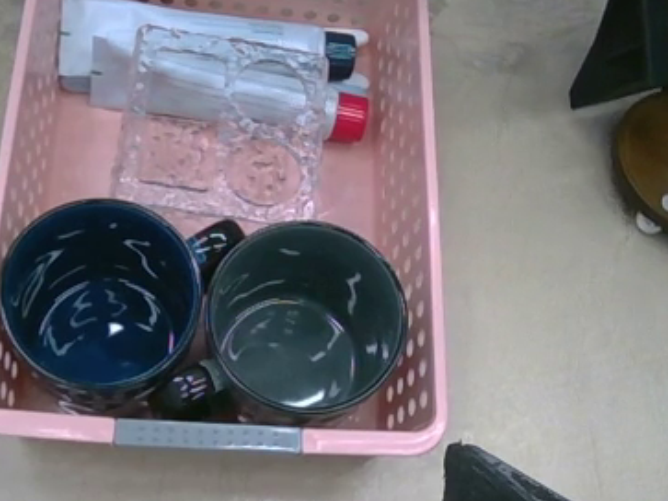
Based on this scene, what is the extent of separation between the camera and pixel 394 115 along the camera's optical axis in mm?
466

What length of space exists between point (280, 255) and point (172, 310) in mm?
59

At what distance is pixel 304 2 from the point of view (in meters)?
0.497

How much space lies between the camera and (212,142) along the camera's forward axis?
1.514 feet

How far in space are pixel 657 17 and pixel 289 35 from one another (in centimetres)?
19.6

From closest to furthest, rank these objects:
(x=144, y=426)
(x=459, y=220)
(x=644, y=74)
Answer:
(x=144, y=426), (x=644, y=74), (x=459, y=220)

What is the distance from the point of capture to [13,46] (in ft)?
1.586

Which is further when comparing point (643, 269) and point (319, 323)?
point (643, 269)

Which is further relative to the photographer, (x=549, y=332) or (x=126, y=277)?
(x=549, y=332)

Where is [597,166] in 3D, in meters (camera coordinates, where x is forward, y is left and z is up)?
(0.533, -0.165, 0.052)

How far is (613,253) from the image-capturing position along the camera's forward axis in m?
0.508

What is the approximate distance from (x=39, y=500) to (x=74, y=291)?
10.7 centimetres

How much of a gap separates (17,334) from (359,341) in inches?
6.48

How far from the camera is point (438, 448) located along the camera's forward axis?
0.432 metres

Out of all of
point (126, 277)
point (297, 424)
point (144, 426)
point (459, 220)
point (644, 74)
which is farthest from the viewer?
point (459, 220)

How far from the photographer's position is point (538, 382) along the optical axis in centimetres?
46.2

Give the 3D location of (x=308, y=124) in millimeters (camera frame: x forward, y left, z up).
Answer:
(427, 15, 65)

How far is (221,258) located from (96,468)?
0.129 metres

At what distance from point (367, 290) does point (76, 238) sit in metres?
0.138

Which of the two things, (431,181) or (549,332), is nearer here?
(431,181)

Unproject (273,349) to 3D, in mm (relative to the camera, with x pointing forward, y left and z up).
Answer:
(416, 33, -52)

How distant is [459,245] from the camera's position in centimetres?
48.9

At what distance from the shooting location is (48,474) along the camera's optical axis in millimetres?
383
